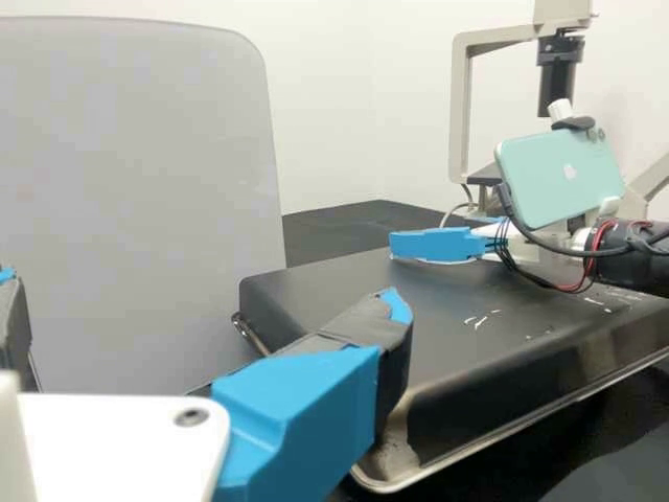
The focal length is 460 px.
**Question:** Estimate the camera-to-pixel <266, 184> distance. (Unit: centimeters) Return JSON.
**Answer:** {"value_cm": 52.0}

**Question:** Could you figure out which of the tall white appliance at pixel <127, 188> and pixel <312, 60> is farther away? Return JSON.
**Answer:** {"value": "pixel <312, 60>"}

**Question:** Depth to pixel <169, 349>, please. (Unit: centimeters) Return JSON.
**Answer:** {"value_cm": 48.8}

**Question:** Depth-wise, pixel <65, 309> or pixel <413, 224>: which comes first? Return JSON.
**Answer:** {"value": "pixel <65, 309>"}

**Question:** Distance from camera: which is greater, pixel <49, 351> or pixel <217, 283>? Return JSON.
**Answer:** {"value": "pixel <217, 283>"}

